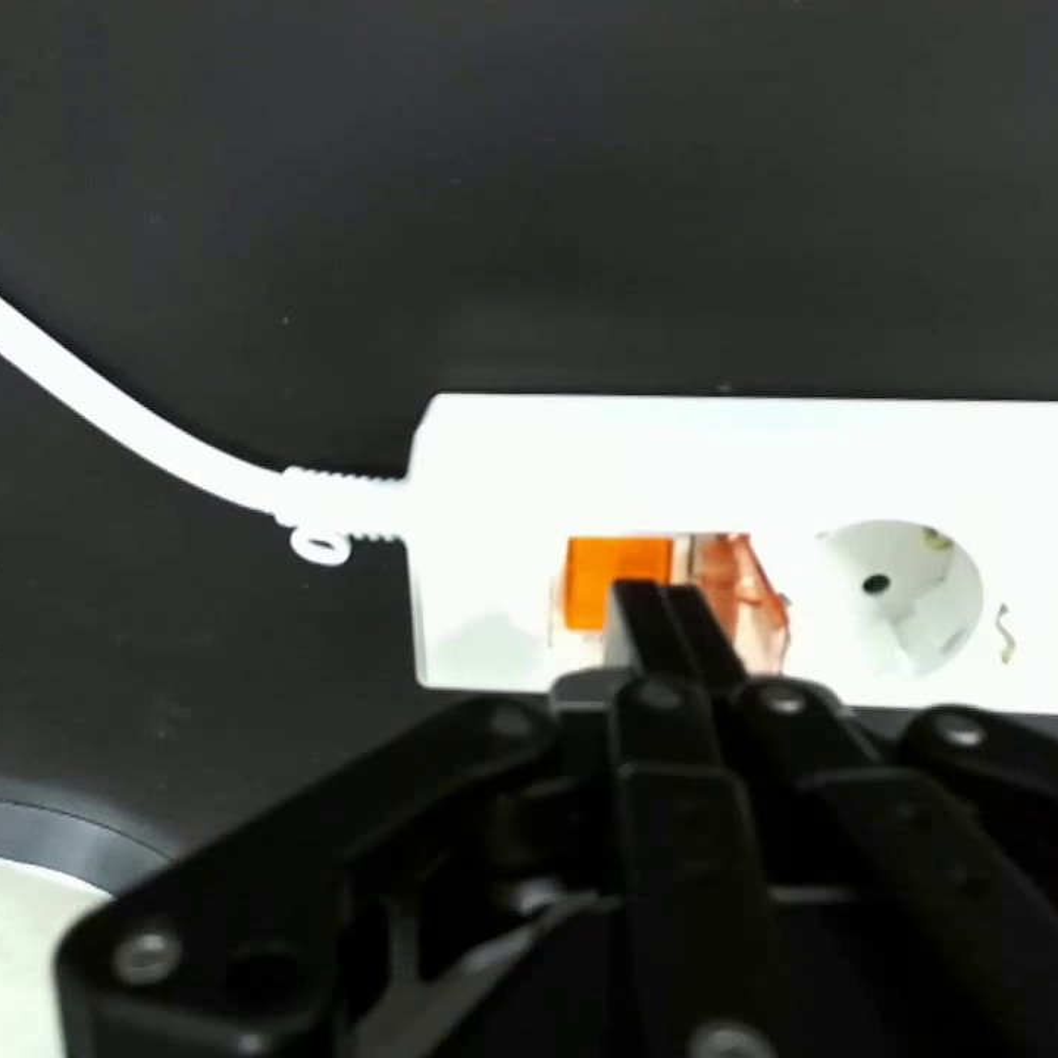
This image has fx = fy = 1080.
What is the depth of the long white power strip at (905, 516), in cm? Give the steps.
Physical span ≈ 5.9 cm
Endpoints: (902, 704), (907, 401)
Span in pixels = √((907 − 902)² + (704 − 401)²) = 303 px
Depth = focal length × physical span / span in pixels = 1080 × 5.9 / 303 = 21.0 cm
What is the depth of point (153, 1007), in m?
0.08
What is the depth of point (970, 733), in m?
0.12
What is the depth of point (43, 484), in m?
0.24
